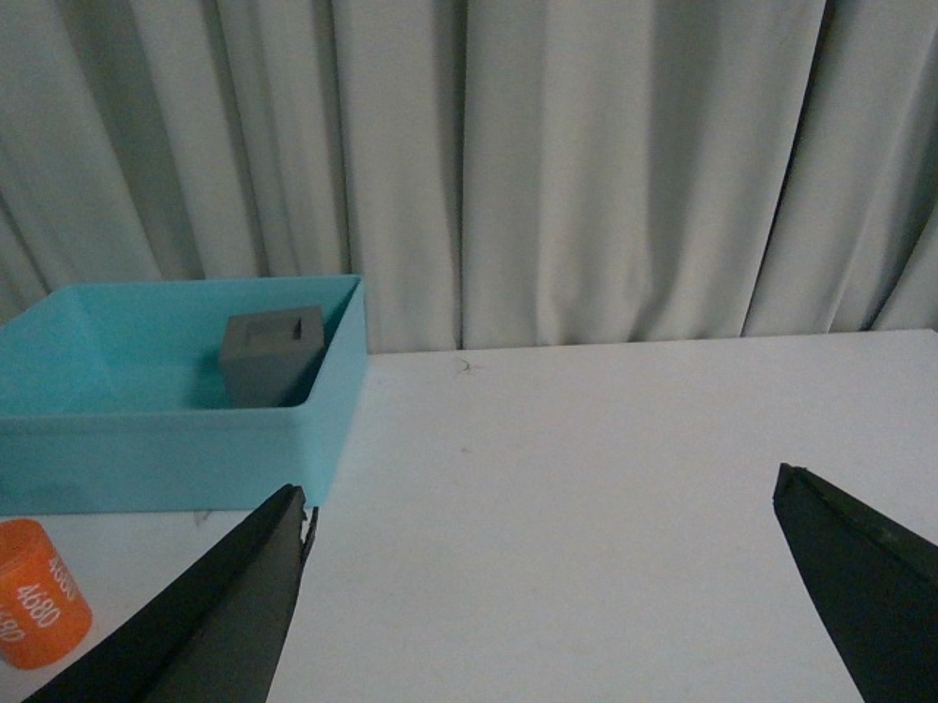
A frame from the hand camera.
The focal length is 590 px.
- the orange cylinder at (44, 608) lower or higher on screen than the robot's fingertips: Lower
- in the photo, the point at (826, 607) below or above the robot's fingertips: Below
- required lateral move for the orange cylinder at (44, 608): Left
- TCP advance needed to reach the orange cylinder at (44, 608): 14.4 centimetres
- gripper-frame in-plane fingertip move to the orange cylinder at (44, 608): Left: 25.9 centimetres, then down: 22.8 centimetres
